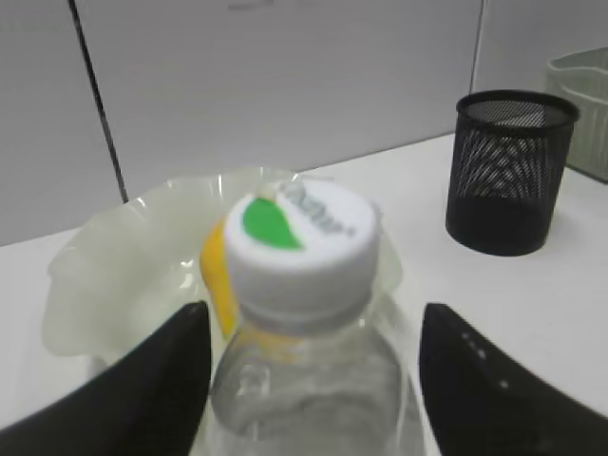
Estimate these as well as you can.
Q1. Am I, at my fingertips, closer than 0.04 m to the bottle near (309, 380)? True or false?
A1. True.

